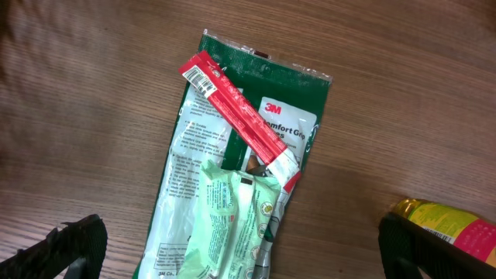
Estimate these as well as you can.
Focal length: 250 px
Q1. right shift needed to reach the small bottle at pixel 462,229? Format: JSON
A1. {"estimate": true}

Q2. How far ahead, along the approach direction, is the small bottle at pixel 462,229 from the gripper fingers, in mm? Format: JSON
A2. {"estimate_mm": 87}

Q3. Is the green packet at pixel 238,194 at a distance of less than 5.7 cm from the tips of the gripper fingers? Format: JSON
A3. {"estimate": false}

